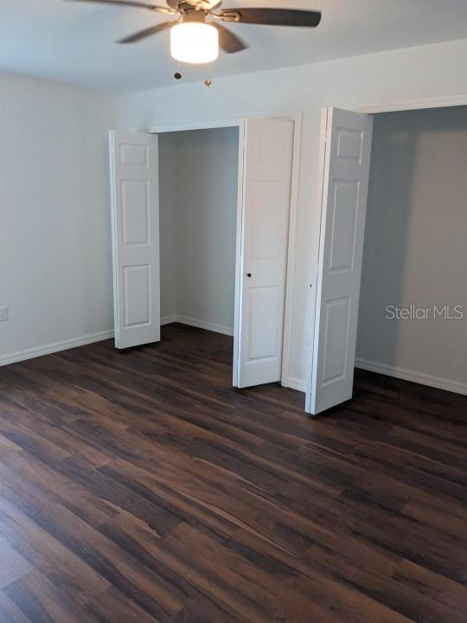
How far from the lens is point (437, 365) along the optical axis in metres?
4.35

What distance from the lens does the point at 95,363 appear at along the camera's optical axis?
186 inches

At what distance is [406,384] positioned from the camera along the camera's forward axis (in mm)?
4410

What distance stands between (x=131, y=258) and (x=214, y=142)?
1.66 m

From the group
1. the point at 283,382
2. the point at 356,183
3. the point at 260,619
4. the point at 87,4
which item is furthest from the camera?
the point at 283,382

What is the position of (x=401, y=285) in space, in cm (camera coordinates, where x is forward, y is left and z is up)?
(448, -151, 23)

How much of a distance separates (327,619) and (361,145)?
2911 millimetres

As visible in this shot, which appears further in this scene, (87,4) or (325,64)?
(325,64)

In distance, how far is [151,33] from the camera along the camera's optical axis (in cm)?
246

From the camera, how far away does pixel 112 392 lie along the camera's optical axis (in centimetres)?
406

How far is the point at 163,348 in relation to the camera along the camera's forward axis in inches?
206

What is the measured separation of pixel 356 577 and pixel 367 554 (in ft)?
0.56

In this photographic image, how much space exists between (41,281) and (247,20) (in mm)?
3348

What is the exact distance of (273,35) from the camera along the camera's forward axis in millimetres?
3006

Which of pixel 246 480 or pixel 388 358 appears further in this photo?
pixel 388 358

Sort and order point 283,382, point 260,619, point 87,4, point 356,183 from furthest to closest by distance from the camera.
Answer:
point 283,382
point 356,183
point 87,4
point 260,619

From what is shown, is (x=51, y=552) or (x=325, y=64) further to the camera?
(x=325, y=64)

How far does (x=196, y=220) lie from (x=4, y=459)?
11.8 ft

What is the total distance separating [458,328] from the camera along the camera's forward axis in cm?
422

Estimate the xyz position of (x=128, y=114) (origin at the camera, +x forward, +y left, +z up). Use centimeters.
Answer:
(512, 108, 202)

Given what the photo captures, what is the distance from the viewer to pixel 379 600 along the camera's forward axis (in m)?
2.04

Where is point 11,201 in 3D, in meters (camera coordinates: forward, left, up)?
(4.47, 1.99, 0.99)

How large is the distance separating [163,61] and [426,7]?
1.93m
